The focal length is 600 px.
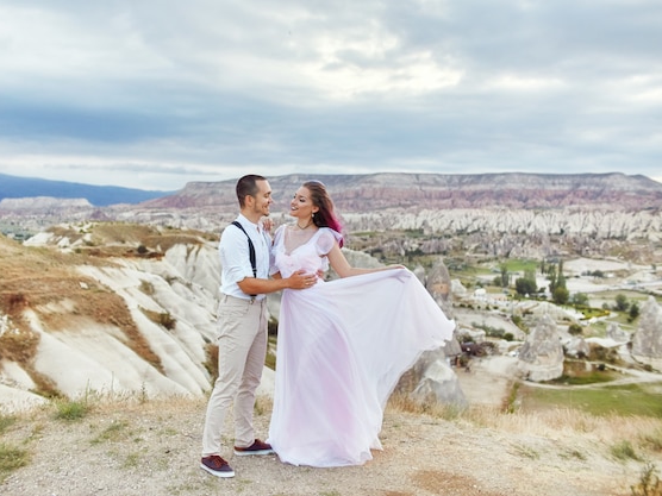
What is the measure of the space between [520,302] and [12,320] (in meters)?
57.9

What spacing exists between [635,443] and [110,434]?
652cm

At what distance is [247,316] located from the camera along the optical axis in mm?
5257

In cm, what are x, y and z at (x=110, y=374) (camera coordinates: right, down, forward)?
(-736, 421, 2006)

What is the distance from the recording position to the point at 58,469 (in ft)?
18.2

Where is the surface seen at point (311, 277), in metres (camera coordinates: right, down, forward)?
(-0.18, 0.27, 5.44)

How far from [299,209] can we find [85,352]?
1840 cm

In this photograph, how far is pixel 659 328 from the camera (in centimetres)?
3504

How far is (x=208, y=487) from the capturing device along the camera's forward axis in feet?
17.0

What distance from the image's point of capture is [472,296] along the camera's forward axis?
240 ft

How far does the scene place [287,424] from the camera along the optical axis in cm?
572

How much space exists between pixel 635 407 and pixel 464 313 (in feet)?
115

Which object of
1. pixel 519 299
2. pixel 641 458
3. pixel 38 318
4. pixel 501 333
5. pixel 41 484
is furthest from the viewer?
pixel 519 299

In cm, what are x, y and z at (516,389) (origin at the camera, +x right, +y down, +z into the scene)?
(950, 727, 3059)

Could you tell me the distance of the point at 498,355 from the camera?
38819 millimetres

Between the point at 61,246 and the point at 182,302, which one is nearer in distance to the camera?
the point at 182,302

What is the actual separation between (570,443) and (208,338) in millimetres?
27498

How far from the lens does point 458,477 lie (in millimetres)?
5675

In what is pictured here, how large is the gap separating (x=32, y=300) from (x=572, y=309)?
55222 millimetres

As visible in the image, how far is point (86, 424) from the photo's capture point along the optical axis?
6.76m

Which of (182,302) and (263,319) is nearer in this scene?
(263,319)

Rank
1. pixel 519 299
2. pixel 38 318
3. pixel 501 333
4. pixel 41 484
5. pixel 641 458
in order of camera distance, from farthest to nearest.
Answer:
pixel 519 299, pixel 501 333, pixel 38 318, pixel 641 458, pixel 41 484

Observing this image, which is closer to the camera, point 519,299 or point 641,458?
point 641,458
